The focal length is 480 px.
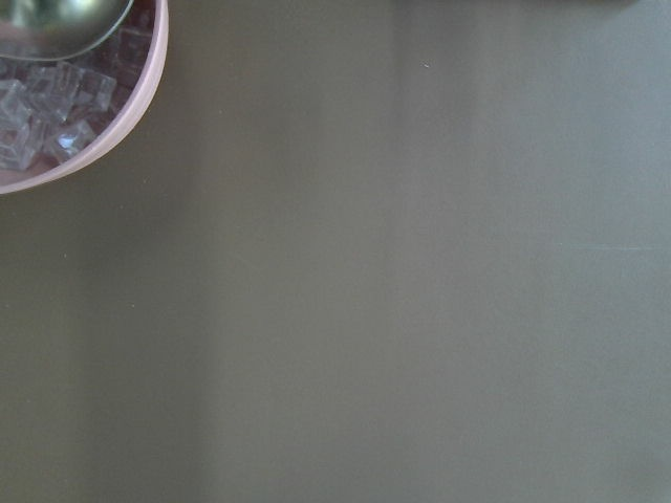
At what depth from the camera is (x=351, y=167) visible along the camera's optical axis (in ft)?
1.12

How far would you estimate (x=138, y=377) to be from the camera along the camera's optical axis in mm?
346

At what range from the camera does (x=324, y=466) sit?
35.9 centimetres

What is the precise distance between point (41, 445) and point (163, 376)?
0.330 ft

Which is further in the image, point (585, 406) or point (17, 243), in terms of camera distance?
point (585, 406)

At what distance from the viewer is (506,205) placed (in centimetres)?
35.0

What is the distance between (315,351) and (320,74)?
0.20 m

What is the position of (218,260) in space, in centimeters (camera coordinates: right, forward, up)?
(-8.3, 34.2, -0.7)

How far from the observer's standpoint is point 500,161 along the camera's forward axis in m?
0.35

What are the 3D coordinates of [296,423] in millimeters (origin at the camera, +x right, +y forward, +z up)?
(-30, 355, -128)

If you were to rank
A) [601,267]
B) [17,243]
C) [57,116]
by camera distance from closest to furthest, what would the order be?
[57,116]
[17,243]
[601,267]

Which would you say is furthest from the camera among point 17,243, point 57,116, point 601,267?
point 601,267

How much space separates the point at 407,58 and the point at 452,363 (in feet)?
0.72

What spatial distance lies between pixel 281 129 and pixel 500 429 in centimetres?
27.3

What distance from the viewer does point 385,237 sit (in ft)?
1.14

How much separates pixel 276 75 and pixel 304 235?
11.1 cm

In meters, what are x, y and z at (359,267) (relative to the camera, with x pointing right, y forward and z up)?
(0.016, 0.348, -0.013)

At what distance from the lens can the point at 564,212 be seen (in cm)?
35.3

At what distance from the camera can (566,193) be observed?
35.2 centimetres

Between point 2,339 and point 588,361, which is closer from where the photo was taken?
point 2,339

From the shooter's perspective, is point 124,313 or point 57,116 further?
point 124,313

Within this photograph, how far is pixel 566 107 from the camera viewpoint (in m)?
0.35

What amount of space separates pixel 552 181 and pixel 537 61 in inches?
3.37
